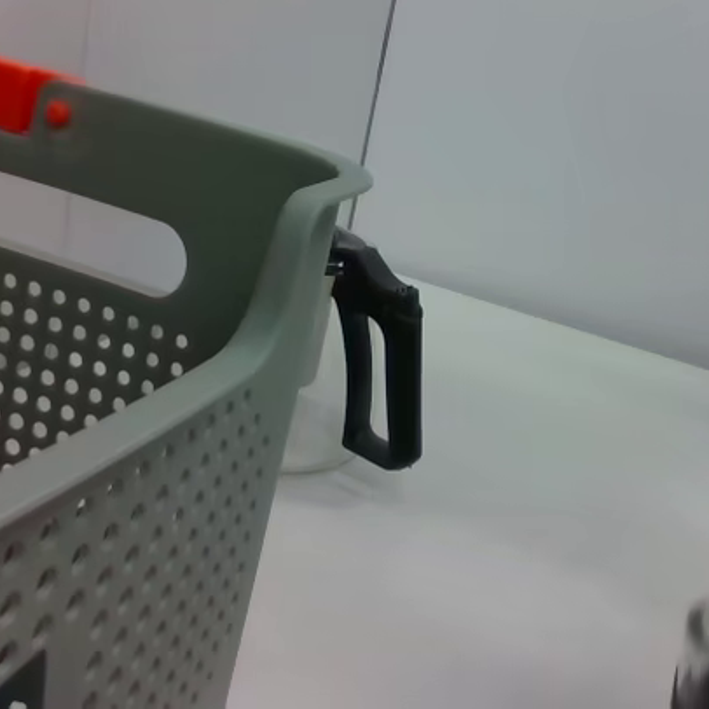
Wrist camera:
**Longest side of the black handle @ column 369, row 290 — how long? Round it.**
I make the black handle @ column 369, row 290 about 0.10 metres.

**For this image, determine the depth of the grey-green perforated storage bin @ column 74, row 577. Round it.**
Around 0.20 metres.

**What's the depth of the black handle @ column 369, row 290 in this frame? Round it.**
0.50 metres, roughly.

